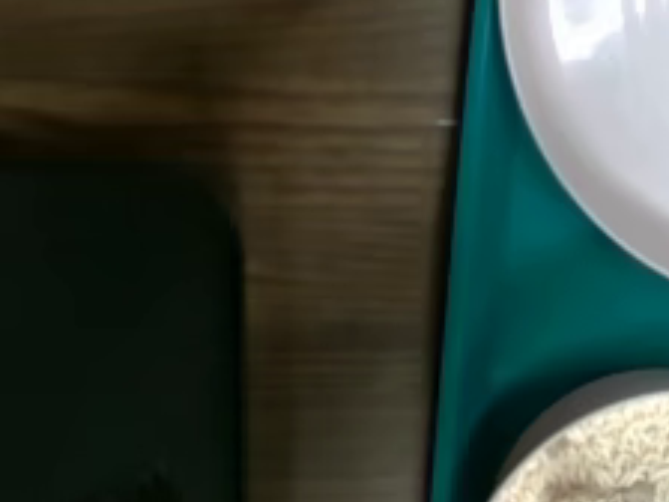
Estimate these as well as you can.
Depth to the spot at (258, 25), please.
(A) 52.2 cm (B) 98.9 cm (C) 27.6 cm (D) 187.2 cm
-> C
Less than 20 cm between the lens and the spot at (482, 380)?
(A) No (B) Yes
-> A
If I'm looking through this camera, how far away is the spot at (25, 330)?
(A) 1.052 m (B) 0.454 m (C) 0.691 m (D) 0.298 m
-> D
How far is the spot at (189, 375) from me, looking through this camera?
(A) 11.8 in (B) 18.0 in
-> A
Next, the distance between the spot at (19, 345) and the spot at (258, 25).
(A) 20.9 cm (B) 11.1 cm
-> B
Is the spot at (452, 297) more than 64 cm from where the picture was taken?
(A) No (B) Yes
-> A
